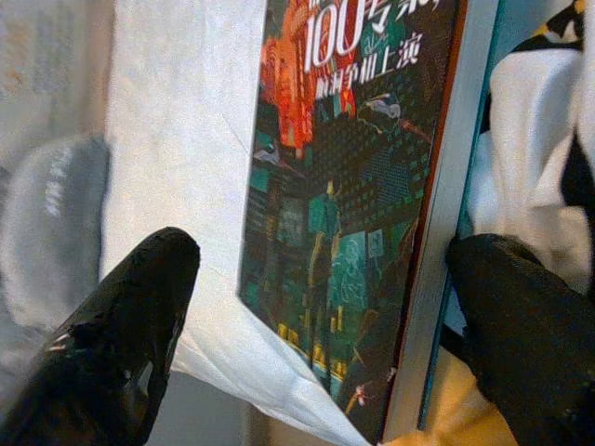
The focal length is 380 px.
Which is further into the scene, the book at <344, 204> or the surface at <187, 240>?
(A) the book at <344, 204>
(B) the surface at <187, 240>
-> (A)
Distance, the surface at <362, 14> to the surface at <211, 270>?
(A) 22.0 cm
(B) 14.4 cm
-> (A)
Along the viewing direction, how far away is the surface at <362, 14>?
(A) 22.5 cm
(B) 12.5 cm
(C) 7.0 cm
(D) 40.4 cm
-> (B)
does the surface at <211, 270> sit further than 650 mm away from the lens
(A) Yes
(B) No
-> (B)
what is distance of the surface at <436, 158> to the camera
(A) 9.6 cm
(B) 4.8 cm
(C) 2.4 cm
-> (A)
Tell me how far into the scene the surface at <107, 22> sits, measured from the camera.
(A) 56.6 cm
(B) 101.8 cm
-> (B)
